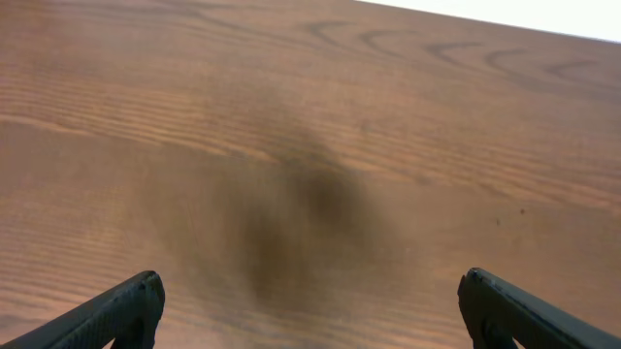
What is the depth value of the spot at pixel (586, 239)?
35.8 cm.
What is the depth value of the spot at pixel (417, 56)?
48.8 cm.
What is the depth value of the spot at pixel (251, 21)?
49.4 cm.
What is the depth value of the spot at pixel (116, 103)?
39.2 cm.
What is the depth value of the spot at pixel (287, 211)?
34.2 cm.
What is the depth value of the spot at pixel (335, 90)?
43.7 cm.
